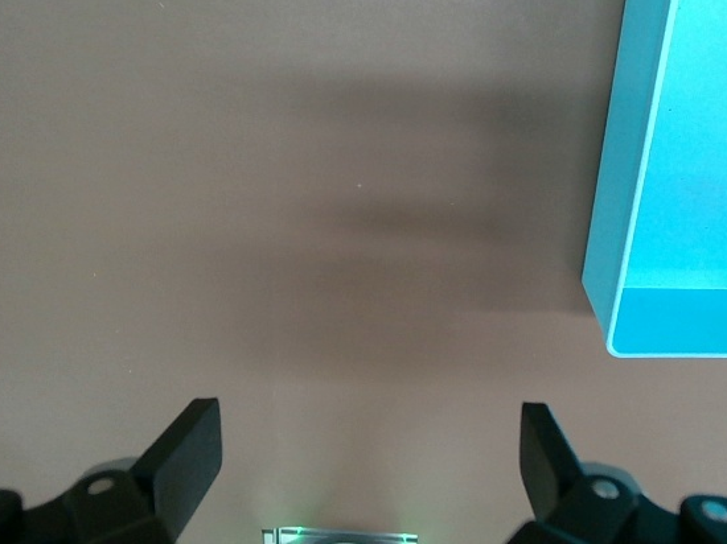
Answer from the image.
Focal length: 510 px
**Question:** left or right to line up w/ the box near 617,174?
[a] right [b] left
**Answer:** [a] right

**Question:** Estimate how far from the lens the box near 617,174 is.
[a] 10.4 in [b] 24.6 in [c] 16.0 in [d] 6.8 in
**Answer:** [c] 16.0 in

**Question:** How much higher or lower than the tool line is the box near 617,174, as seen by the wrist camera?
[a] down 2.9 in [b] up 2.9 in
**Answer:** [b] up 2.9 in

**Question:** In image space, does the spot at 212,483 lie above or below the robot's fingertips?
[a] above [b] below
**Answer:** [b] below

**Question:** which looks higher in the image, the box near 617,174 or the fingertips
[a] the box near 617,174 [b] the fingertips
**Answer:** [a] the box near 617,174

